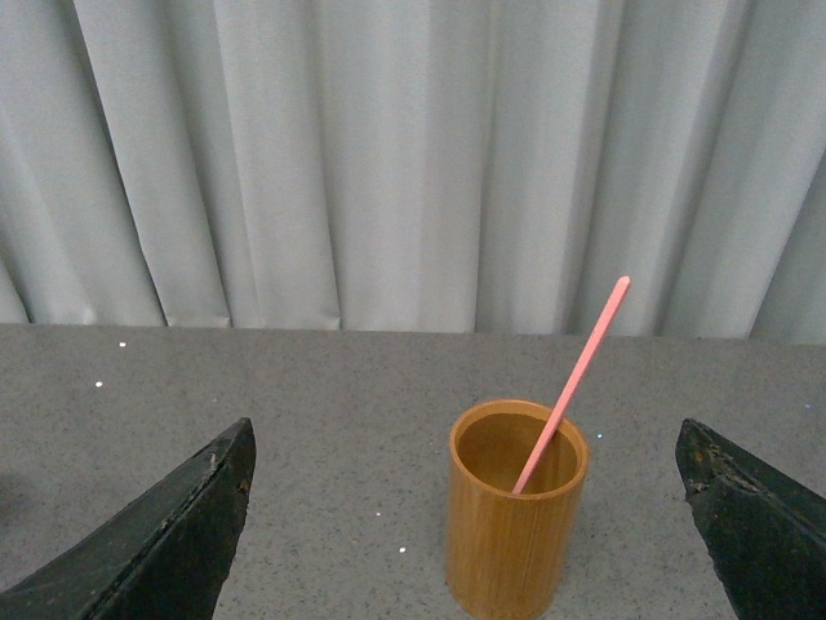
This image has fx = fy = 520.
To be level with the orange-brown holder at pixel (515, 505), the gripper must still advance 11.6 cm.
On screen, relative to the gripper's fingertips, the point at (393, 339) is higher.
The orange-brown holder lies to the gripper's right.
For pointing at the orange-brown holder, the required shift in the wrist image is down.
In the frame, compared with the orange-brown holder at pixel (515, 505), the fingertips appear higher.
